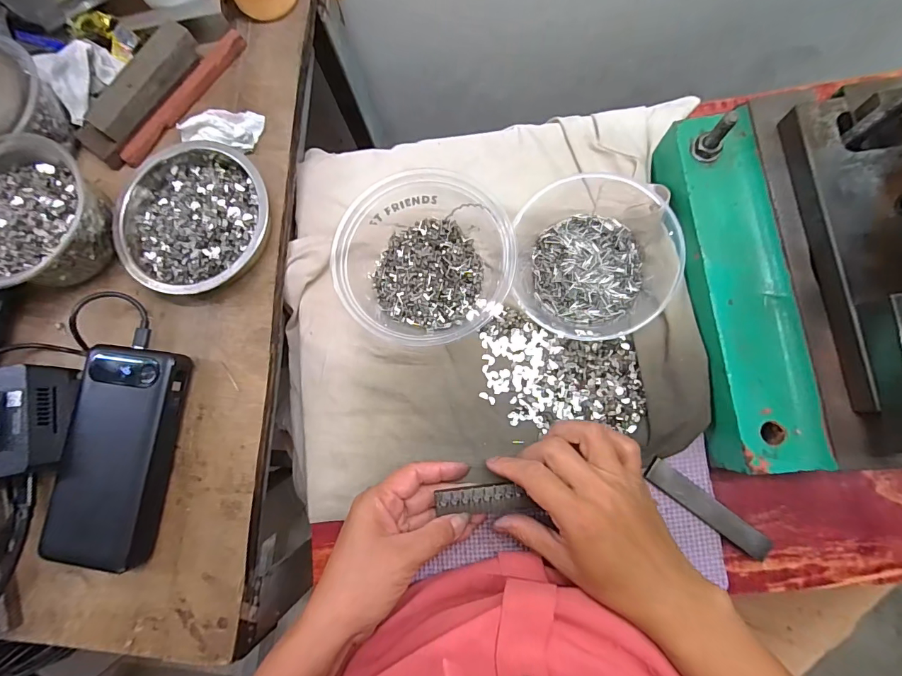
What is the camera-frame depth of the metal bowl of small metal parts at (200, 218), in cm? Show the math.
Edges: (113, 219), (269, 219)
Actual size across the line of sight ≈ 12.6 cm
Apparent size = 269 - 113 = 156 px
Focal length ≈ 420 px
Depth = focal length · actual size / apparent size = 420 · 12.6 / 156 = 33.9 cm
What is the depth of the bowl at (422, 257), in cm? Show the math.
Edges: (330, 257), (515, 257)
Actual size across the line of sight ≈ 15.3 cm
Apparent size = 515 - 330 = 185 px
Depth = focal length · actual size / apparent size = 420 · 15.3 / 185 = 34.7 cm
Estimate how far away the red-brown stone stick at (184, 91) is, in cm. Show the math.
Edges: (241, 34), (123, 162)
Actual size across the line of sight ≈ 15.0 cm
Apparent size = √((241 - 123)² + (162 - 34)²) = 174 px
Depth = focal length · actual size / apparent size = 420 · 15.0 / 174 = 36.2 cm
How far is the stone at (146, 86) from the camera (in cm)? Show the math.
Edges: (184, 27), (91, 152)
Actual size across the line of sight ≈ 13.1 cm
Apparent size = √((184 - 91)² + (152 - 27)²) = 156 px
Depth = focal length · actual size / apparent size = 420 · 13.1 / 156 = 35.3 cm
